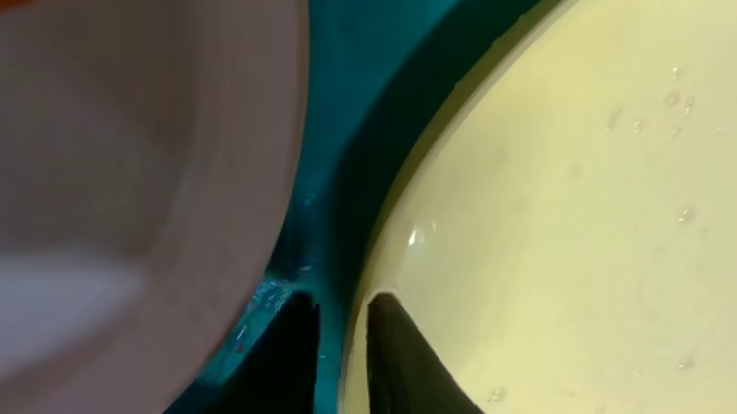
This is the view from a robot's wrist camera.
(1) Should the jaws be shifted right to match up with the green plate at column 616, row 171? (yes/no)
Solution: yes
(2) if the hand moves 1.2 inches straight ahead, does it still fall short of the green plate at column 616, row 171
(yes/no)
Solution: no
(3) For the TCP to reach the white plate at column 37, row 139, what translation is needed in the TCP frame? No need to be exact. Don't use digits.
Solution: two inches to the left, one inch up, zero inches forward
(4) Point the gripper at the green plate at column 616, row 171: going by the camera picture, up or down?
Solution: up
